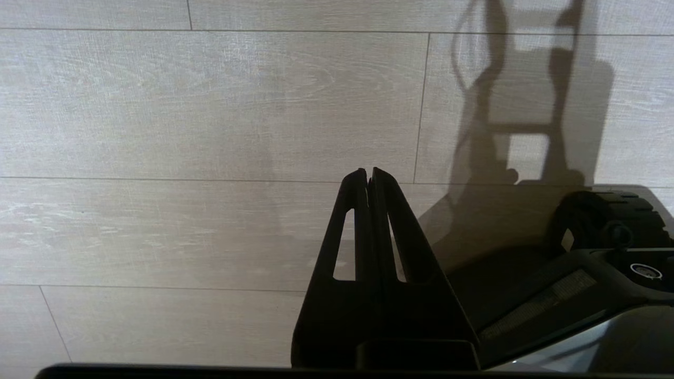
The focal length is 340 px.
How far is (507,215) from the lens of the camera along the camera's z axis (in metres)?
0.506

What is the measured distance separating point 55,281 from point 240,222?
0.360m

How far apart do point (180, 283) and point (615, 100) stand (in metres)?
0.690

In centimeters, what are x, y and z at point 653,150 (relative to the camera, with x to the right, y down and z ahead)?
(42.5, -5.7, 46.2)

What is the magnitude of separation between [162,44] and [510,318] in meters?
0.500

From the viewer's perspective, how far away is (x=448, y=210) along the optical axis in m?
0.505

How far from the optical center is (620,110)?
0.441 metres

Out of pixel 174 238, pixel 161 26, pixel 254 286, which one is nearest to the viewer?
pixel 161 26

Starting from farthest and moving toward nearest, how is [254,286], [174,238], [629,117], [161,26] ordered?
1. [254,286]
2. [174,238]
3. [629,117]
4. [161,26]

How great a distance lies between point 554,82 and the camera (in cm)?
42.9

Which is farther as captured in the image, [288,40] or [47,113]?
[47,113]

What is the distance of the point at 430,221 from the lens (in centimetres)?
51.3

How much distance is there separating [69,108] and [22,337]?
0.486 meters

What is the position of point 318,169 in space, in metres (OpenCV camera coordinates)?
(-0.028, -0.033, 0.484)

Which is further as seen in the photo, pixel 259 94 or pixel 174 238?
pixel 174 238

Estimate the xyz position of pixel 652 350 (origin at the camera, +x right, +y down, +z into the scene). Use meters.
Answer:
(0.261, 0.132, 0.284)

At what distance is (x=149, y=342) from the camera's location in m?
0.634

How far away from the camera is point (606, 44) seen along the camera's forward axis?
16.13 inches

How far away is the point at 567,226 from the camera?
0.458 meters

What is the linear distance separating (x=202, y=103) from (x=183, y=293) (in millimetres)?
329

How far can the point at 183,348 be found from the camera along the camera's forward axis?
63.8 centimetres

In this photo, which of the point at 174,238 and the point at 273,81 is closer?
the point at 273,81

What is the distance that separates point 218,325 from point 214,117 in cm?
37.3
